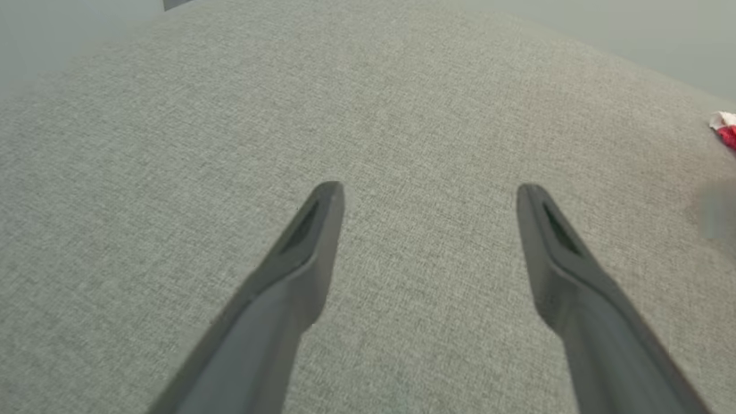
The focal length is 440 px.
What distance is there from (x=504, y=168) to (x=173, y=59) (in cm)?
20.6

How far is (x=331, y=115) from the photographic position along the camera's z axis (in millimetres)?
242

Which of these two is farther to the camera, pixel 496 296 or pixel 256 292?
pixel 496 296

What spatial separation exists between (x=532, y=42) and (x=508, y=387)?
0.991 feet

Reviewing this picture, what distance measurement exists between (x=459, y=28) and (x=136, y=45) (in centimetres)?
23.8

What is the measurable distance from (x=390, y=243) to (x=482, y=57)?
19.2cm

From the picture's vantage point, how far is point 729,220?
22.9 centimetres

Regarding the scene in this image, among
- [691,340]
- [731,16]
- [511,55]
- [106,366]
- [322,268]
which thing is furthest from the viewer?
[731,16]

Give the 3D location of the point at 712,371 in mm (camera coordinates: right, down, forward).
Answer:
(144, 70, 170)

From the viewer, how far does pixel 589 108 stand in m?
0.287

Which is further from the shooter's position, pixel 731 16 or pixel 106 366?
pixel 731 16

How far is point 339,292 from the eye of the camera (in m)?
0.177

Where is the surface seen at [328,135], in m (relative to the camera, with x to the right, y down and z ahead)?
(-0.020, -0.038, 0.232)

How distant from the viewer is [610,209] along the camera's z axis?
8.68 inches

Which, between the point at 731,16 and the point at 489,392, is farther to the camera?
the point at 731,16

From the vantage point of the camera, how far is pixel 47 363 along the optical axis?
0.505ft

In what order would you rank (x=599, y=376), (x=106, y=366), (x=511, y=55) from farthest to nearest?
(x=511, y=55)
(x=106, y=366)
(x=599, y=376)

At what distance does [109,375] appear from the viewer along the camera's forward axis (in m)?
0.154

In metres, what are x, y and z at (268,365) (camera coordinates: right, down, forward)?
(-0.015, 0.024, 0.071)

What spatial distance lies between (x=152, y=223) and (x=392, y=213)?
100 mm

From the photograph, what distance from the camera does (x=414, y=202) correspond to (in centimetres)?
20.9

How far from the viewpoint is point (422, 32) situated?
33.0 centimetres

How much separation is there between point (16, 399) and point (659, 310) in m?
0.245
